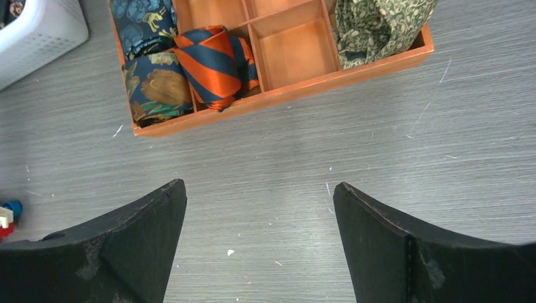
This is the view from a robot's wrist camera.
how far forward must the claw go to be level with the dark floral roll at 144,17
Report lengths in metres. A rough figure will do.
0.23 metres from the fingertips.
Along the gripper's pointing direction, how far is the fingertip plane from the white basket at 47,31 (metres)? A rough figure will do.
Still 0.26 metres.
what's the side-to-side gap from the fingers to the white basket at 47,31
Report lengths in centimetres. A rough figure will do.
My estimate is 27 centimetres left.
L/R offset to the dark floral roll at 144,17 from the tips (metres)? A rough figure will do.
About 0.13 metres left, I think.
